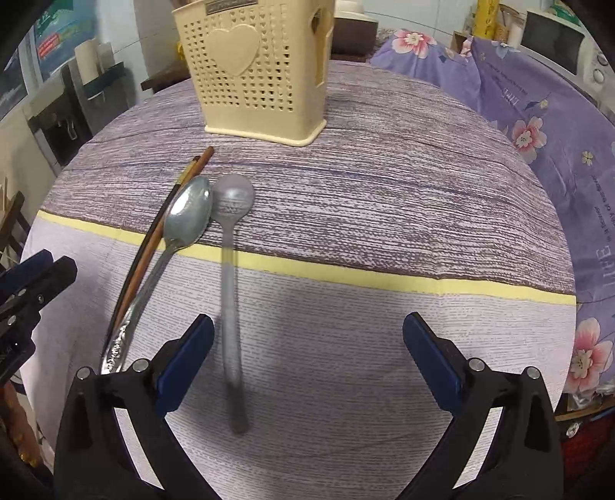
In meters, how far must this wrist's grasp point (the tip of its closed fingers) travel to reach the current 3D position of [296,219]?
0.063

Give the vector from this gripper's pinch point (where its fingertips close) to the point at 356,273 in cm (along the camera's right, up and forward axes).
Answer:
(2.7, 2.2, 0.7)

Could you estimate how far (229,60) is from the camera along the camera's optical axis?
0.480ft

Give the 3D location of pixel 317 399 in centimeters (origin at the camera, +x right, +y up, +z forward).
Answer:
(0.4, -7.3, 9.8)

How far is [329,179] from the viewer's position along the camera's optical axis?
18.1cm

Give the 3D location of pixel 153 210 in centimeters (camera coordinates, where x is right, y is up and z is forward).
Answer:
(-13.1, 3.2, 16.7)

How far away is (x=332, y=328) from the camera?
0.389 ft

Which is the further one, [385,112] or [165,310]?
[385,112]

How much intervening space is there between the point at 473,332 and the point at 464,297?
0.024 meters

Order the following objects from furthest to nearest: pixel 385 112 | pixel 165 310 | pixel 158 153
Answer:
pixel 385 112 → pixel 158 153 → pixel 165 310

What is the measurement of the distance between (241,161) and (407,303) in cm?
17.5

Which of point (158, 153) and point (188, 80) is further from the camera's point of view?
point (188, 80)

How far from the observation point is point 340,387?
10.1 cm

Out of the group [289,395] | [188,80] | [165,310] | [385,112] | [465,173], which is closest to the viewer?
[289,395]

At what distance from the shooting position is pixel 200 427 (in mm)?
86

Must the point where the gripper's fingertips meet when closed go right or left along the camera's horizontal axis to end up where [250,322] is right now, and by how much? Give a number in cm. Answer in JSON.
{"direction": "left", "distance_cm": 3.2}

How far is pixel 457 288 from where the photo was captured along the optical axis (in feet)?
0.417

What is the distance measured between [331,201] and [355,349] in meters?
0.102

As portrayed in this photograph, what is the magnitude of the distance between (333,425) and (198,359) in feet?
0.232

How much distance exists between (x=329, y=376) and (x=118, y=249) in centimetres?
17.9

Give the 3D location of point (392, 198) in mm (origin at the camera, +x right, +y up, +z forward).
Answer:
(64, 38, 170)

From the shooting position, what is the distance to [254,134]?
214mm

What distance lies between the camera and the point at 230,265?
0.139 m

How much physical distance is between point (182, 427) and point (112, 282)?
114mm

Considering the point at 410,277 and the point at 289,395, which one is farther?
the point at 410,277

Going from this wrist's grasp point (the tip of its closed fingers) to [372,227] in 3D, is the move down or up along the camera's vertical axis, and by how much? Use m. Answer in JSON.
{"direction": "up", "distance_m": 0.050}

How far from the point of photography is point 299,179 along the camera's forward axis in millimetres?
181
